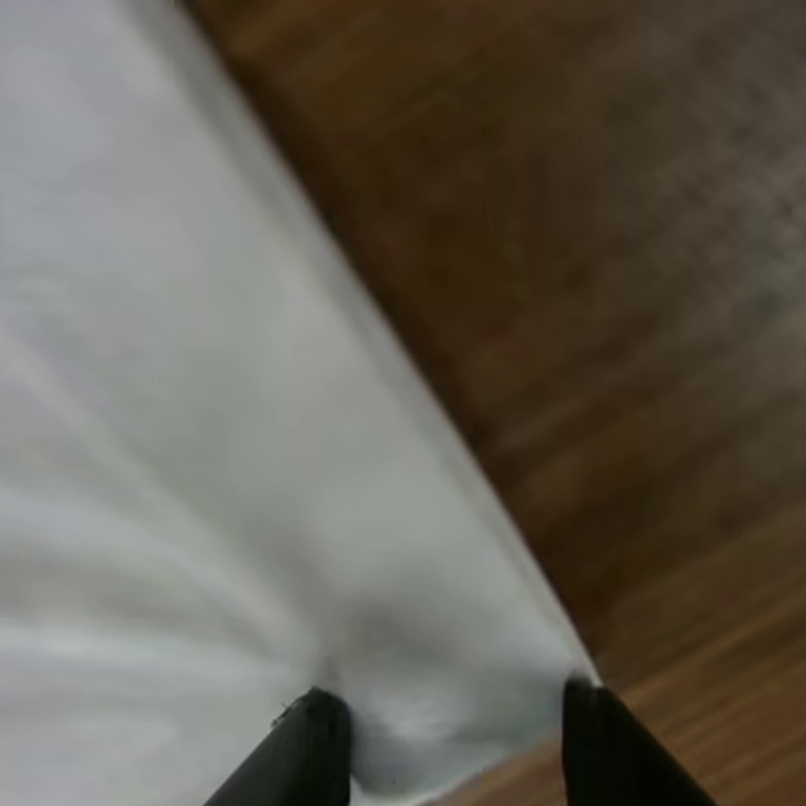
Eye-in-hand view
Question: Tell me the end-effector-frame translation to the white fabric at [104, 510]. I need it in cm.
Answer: left 3.8, then up 3.0, then back 0.2

